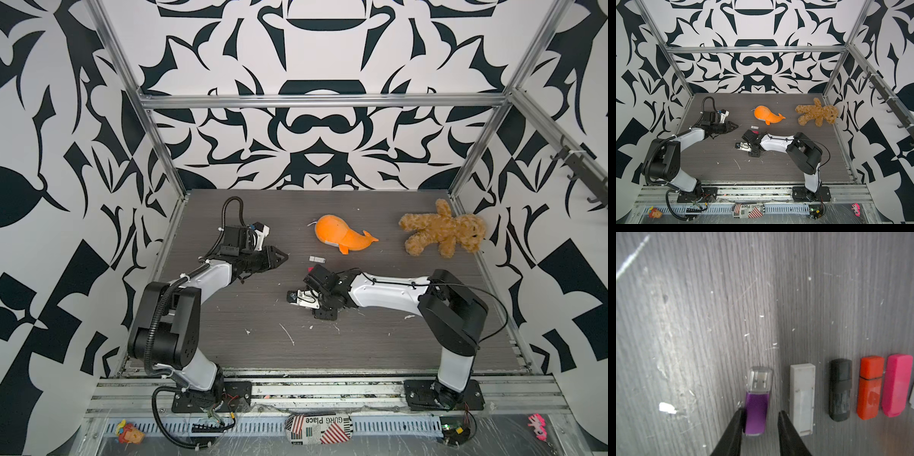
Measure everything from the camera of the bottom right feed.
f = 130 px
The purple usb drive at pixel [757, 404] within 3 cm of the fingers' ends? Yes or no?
yes

